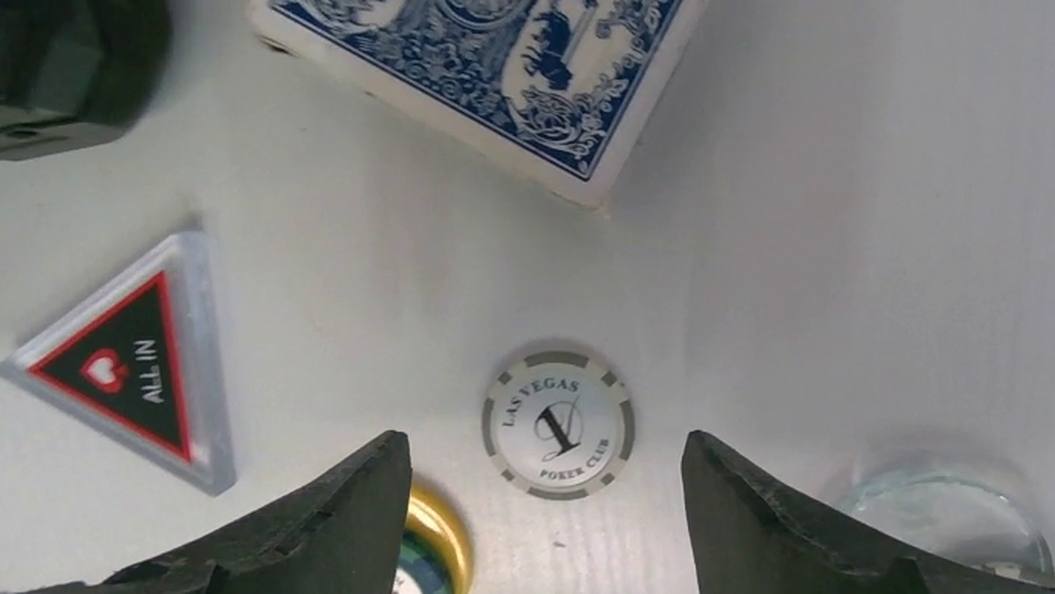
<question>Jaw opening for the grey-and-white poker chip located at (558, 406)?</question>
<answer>40 mm</answer>
